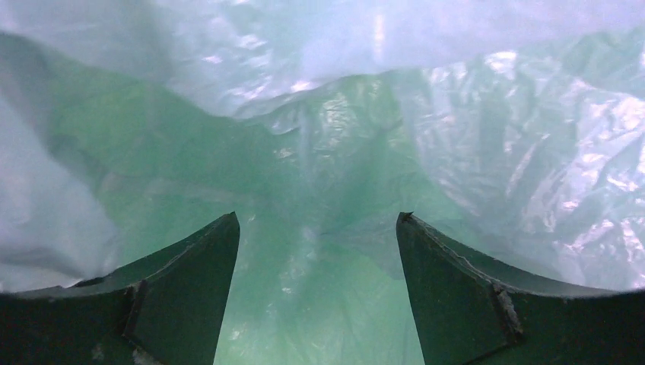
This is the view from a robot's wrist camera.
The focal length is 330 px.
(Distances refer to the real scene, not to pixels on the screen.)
Between point column 188, row 115 and point column 131, row 300, the distance is 18.3 cm.
Point column 491, row 300 is at a depth of 6.8 cm.
Relative to the camera, point column 201, row 105 sits at a depth of 22.2 cm.
The distance between the lens and point column 188, row 115 is 22.6 cm.
Between point column 131, row 300 and point column 392, row 157, the greater distance from the camera belongs to point column 392, row 157.
Taking depth into account, point column 201, row 200 and point column 491, row 300 are 20.3 cm apart.
